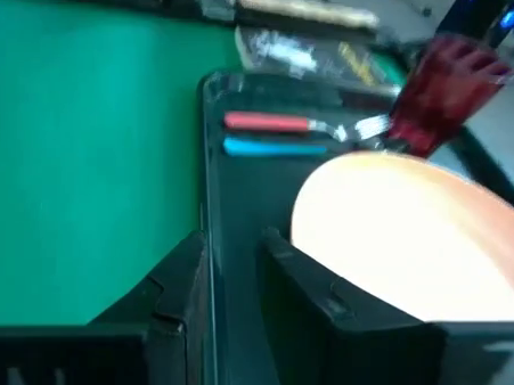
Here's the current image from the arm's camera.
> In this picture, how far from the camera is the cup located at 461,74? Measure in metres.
0.351 m
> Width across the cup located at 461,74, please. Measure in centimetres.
7.3 cm
